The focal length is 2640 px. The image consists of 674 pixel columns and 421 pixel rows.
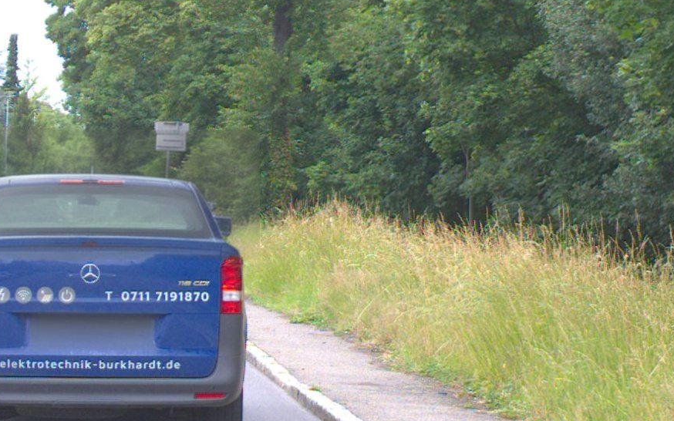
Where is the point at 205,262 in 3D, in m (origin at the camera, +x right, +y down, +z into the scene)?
(-0.74, 0.29, 14.84)

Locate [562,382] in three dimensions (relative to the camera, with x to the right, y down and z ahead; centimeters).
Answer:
(158, 119, 1857)

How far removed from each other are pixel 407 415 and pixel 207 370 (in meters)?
5.38

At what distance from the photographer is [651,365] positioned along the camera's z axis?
15.7m

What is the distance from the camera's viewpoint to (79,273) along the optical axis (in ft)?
48.3

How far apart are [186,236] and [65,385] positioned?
3.52 ft

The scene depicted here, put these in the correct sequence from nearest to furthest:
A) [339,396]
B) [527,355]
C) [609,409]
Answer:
[609,409]
[527,355]
[339,396]

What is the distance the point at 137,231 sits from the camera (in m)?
14.9

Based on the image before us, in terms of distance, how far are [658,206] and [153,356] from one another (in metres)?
33.6

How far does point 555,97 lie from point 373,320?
21118 millimetres

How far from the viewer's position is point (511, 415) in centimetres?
1991

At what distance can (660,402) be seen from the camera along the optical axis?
15.2m

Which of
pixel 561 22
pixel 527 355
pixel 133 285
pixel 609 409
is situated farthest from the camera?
pixel 561 22

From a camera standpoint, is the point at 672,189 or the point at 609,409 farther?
the point at 672,189

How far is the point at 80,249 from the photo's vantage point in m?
14.7

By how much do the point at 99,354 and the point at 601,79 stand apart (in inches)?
1190

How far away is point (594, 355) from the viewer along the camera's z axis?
1820 cm

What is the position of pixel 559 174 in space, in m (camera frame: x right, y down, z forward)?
(4.85, -0.78, 57.89)

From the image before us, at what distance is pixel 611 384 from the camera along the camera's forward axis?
16.2 metres

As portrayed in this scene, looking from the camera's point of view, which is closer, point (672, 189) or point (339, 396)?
point (339, 396)

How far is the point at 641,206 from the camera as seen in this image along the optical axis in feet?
160

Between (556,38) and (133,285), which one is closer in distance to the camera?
(133,285)

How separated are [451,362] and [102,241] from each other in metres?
9.39
